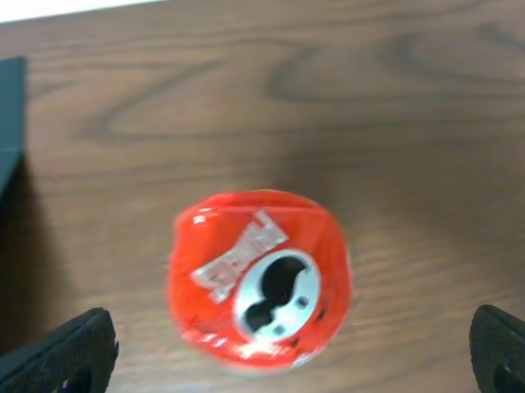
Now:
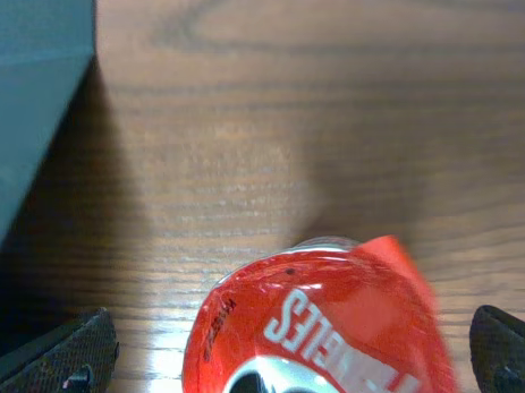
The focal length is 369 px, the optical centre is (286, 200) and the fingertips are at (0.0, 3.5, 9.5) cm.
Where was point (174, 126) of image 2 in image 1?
[94, 203]
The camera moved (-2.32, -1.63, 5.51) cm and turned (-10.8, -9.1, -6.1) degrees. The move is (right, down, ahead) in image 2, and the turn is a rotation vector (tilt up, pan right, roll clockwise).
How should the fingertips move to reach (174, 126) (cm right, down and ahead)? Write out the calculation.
In image 1: (94, 203)
Lens distortion: small
With the camera's turn undone = (94, 203) rotated by (10.8, 9.1, 6.1) degrees = (165, 118)
Parallax in x = 165 − 174 = -9 px, too small to triangulate
Depth ≈ 20.6 cm
Right of the camera = (x − centre x) × depth ÷ focal length = (174 − 286) × 20.6 ÷ 369 = -6.3 cm
Down from the camera = (y − centre y) × depth ÷ focal length = (126 − 200) × 20.6 ÷ 369 = -4.1 cm
From the fingertips = (right, down, depth) − fingertips = (-6.3, -4.1, 20.6) − (0.0, 3.5, 9.5) = (-6.3, -7.6, 11.1) cm
Would the fingertips close on that exact spot? no
